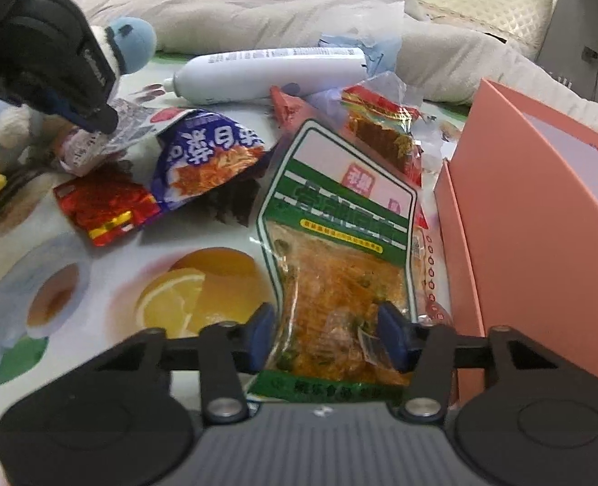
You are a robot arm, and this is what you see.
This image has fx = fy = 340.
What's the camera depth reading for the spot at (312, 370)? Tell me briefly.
Roughly 0.125 m.
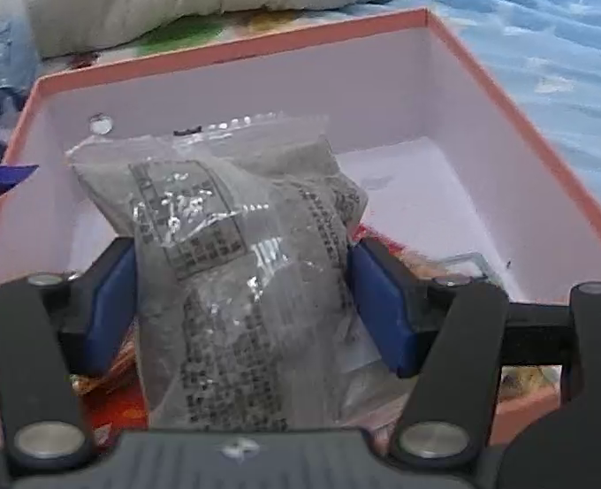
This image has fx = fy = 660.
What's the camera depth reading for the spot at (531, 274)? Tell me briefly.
Roughly 0.380 m.
